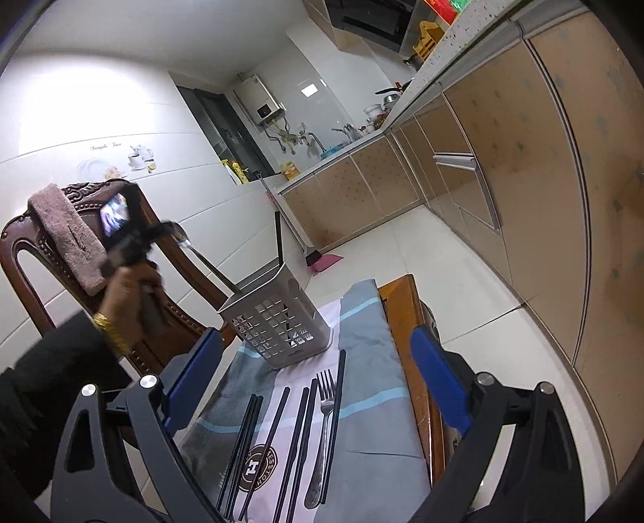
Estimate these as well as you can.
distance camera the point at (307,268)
2.09 m
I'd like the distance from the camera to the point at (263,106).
2.31 m
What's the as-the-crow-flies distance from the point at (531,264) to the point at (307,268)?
1.75 m
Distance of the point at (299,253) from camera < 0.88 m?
nope
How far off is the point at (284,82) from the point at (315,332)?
2.83 m
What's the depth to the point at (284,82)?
2.23 m
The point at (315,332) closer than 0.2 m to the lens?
nope
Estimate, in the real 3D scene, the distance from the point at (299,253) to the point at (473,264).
1.41 m
